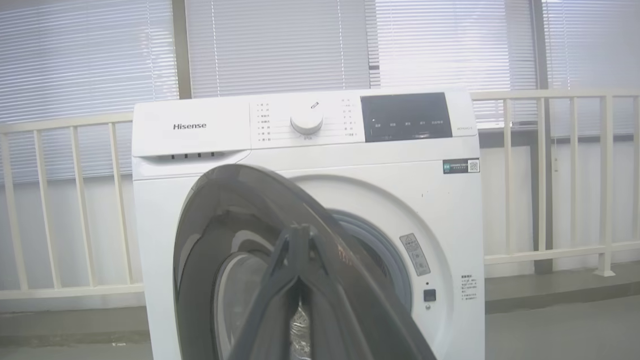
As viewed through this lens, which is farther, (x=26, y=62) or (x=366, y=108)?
(x=26, y=62)

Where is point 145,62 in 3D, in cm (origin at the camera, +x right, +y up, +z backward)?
(-79.1, 53.3, -122.4)

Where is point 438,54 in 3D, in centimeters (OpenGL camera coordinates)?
(55.1, 58.9, -133.5)

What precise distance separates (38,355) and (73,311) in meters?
0.248

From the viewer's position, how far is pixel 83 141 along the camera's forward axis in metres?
1.119

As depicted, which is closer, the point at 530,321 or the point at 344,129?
the point at 344,129

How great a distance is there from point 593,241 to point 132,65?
234.5 cm

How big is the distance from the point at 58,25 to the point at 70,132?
0.566 m

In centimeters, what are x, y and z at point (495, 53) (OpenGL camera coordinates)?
(82.7, 59.9, -134.8)

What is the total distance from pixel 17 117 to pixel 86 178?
481mm

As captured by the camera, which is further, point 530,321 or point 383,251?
point 530,321

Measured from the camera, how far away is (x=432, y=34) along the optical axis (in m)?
1.327

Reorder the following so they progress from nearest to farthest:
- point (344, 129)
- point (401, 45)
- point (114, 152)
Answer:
point (344, 129) < point (114, 152) < point (401, 45)

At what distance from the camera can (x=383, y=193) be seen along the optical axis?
509 millimetres

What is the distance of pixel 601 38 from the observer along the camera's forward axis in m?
1.359

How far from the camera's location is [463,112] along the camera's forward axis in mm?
519

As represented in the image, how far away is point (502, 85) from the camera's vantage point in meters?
1.357

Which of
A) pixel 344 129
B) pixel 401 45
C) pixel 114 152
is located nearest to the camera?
pixel 344 129

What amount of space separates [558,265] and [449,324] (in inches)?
56.89

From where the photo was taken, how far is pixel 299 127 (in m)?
0.481

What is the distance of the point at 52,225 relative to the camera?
1.121 meters

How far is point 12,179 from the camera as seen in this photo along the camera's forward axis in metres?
1.093

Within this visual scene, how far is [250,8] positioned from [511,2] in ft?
4.049
